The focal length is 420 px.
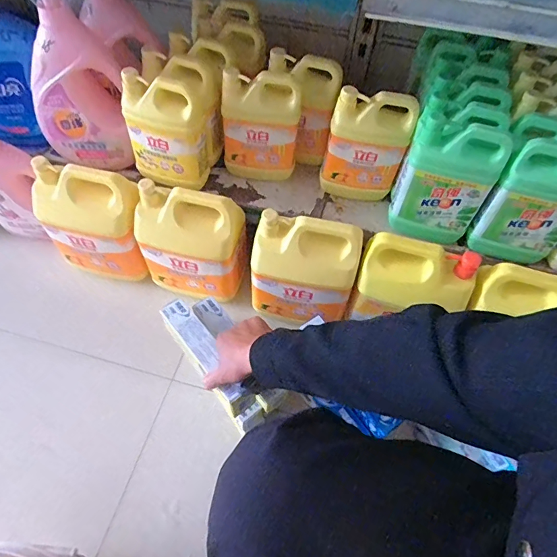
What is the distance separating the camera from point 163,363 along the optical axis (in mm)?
845

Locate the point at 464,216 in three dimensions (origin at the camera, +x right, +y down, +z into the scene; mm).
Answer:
(336, -113, 751)

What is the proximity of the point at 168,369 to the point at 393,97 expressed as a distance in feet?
2.15

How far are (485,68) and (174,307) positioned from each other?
0.69 m

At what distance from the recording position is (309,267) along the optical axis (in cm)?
73.2

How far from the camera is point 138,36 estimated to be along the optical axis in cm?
77.6

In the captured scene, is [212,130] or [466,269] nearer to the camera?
[466,269]

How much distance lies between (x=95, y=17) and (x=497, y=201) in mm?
776

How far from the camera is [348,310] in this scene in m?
0.81

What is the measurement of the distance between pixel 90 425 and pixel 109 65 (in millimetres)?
656

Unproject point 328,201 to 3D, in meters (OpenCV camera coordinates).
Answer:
(0.104, -0.158, 0.862)

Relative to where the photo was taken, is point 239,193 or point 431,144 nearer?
point 431,144

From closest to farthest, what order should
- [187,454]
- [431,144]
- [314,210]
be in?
[431,144] < [187,454] < [314,210]

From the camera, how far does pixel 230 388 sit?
0.61m

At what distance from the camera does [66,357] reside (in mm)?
837

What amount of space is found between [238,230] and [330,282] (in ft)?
0.65

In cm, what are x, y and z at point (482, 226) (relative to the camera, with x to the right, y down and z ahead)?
(37.1, -9.4, 75.7)

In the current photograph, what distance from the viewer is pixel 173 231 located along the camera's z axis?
0.75m

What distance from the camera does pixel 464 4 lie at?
1.663 feet

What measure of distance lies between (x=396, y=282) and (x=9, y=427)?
2.468ft

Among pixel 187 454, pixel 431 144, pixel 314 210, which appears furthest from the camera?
pixel 314 210

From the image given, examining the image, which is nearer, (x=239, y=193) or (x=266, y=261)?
(x=266, y=261)

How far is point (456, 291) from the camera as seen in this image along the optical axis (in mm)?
688
